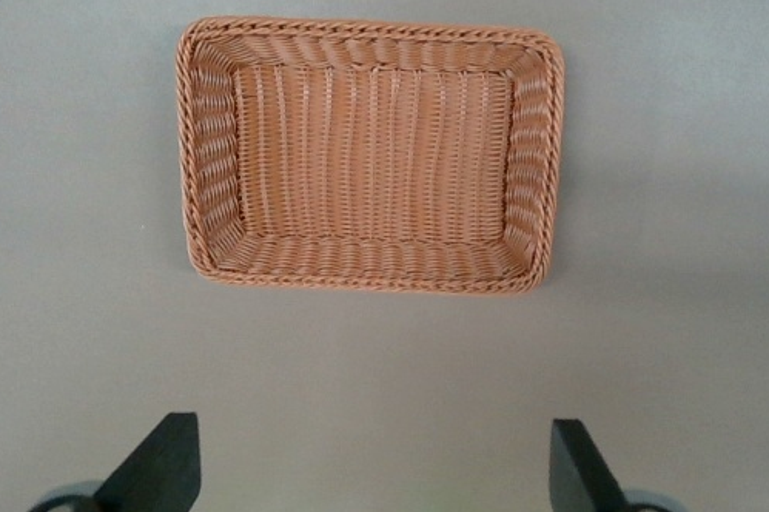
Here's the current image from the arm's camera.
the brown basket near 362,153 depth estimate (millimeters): 604
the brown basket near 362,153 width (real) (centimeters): 24.2
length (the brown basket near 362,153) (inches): 13.6
